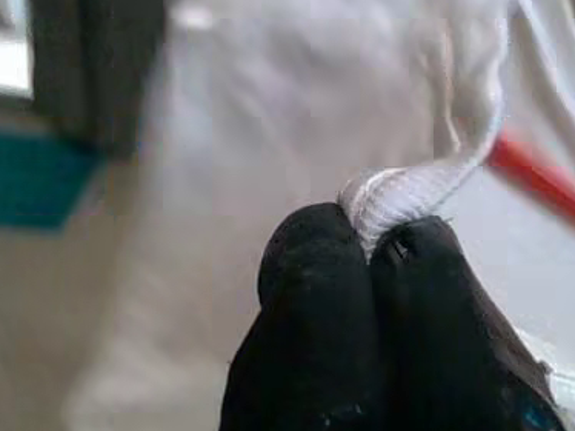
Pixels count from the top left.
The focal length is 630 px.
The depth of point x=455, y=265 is 7.6 centimetres.
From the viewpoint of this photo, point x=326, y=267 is 7.3 centimetres away.
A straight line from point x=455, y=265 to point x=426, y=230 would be 1.0 centimetres long.
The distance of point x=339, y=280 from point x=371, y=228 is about 1.8 centimetres.
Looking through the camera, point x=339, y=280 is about 7.0 centimetres away.
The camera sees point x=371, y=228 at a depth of 8.6 centimetres.
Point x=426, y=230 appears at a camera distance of 8.4 centimetres.
